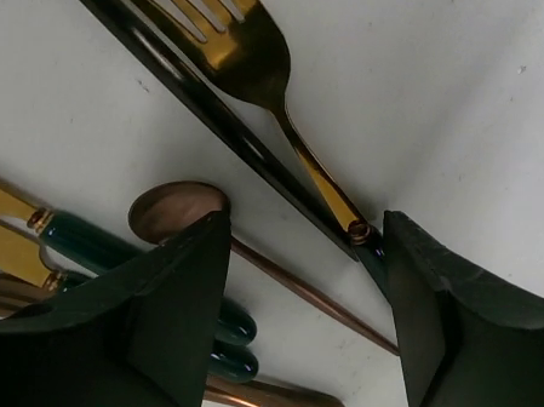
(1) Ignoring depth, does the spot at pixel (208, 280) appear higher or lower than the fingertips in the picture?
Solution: In the picture, the spot at pixel (208, 280) appears lower than the fingertips.
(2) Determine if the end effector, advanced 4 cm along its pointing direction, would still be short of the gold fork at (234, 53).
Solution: no
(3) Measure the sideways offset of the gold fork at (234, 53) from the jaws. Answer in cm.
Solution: It's 1.6 cm left.
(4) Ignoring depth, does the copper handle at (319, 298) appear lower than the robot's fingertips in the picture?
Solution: Yes.
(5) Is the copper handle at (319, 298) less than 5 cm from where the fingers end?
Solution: yes
